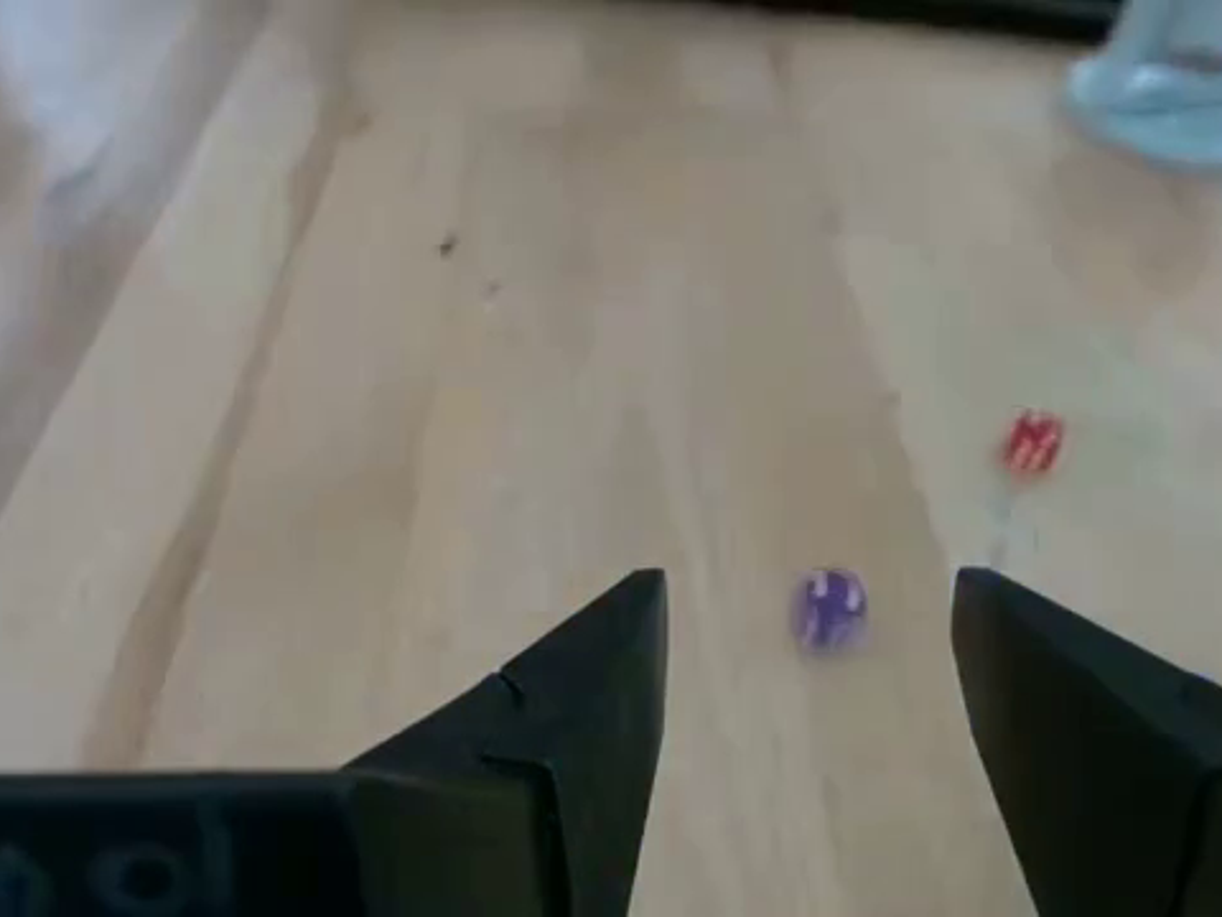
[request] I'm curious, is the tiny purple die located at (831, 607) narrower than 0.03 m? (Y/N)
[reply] Y
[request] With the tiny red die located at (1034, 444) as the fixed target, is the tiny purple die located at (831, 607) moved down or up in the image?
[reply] up
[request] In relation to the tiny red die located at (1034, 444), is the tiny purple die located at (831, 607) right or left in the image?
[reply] left
